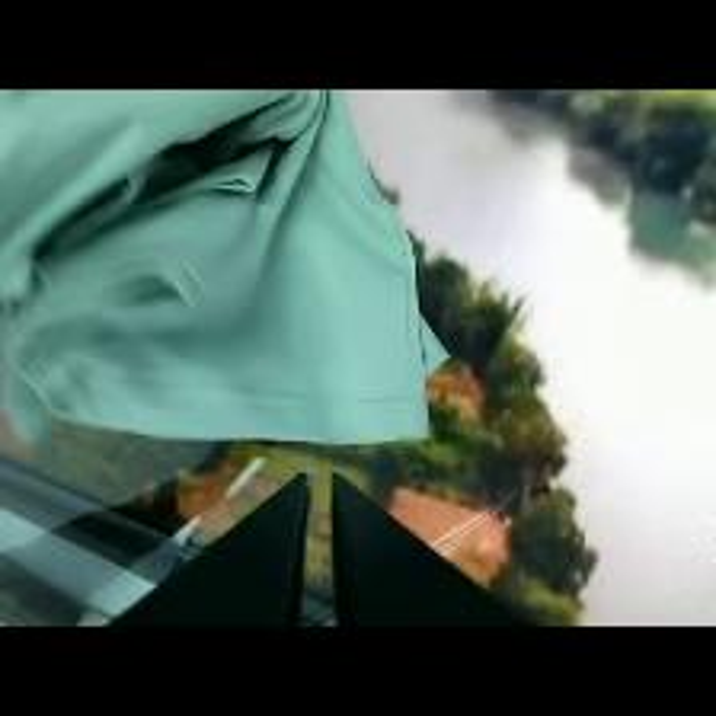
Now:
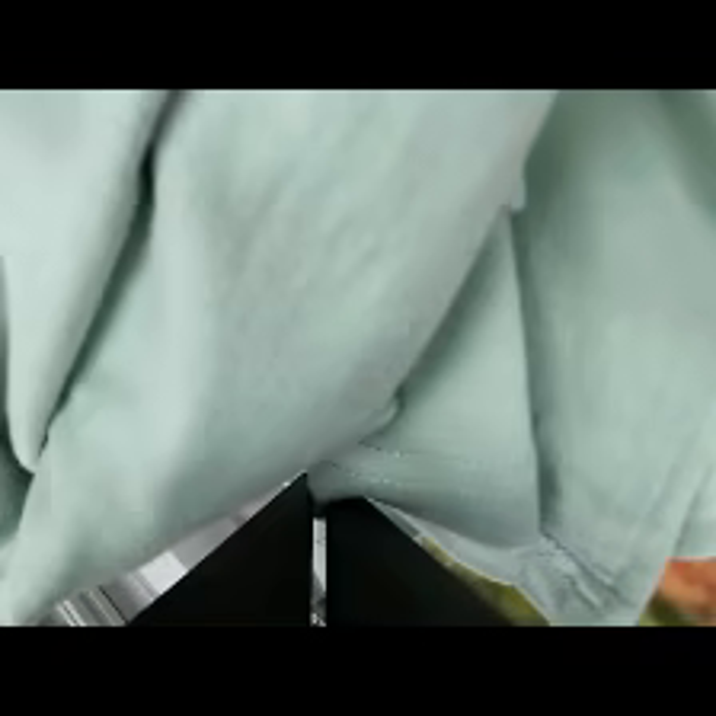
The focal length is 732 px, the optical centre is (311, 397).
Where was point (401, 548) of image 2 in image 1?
on the gripper
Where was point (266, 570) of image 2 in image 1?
on the gripper
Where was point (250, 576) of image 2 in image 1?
on the gripper
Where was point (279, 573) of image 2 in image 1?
on the gripper
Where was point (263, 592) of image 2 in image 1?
on the gripper
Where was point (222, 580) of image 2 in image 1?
on the gripper
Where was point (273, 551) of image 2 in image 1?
on the gripper
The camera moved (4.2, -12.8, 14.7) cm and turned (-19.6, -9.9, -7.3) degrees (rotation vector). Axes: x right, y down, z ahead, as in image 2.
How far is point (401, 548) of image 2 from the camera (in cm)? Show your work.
Same point in image 1: it moves with the camera, so can't triangulate
Depth by eye: about 12.6 cm
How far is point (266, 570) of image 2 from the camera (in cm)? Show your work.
Same point in image 1: it moves with the camera, so can't triangulate
Depth by eye: about 11.7 cm
